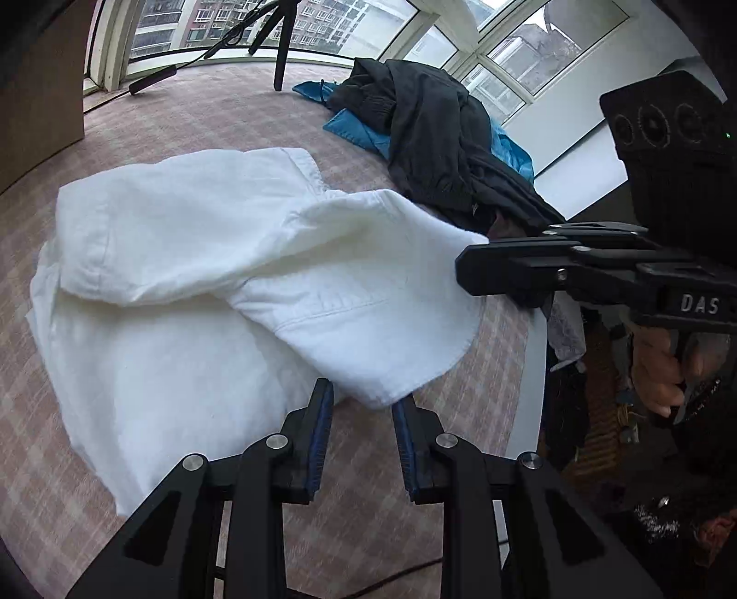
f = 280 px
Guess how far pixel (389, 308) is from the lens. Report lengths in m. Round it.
0.14 m.
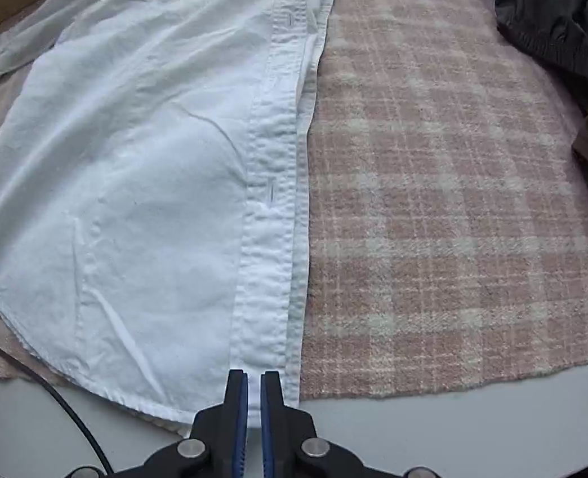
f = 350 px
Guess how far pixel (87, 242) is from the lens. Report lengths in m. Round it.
0.15 m.
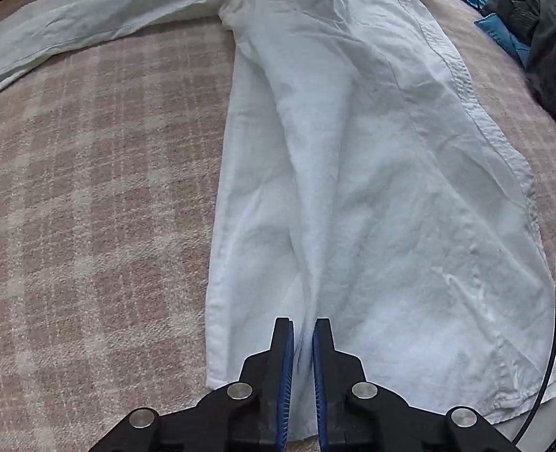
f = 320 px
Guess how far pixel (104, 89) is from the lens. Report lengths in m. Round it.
0.20 m.
